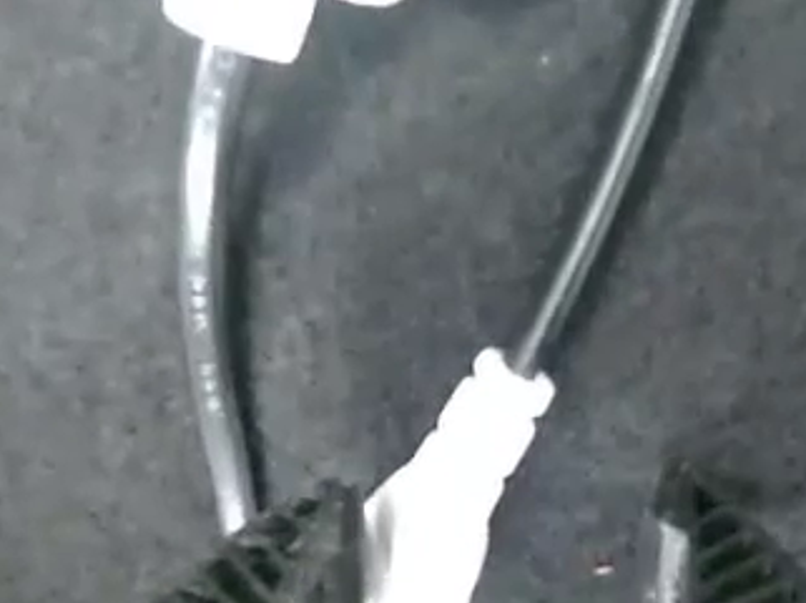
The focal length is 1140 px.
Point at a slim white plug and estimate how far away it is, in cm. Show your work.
Location: (418, 579)
Edge pixels: (361, 560), (470, 598)
Size in the image = sqrt((470 - 361)^2 + (598 - 560)^2) = 115 px
Physical size: about 1.3 cm
Distance from the camera = focal length * physical size / size in the image = 1140 * 1.3 / 115 = 12.9 cm
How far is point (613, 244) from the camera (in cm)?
11.5
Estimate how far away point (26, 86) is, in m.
0.12
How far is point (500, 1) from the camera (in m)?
0.11
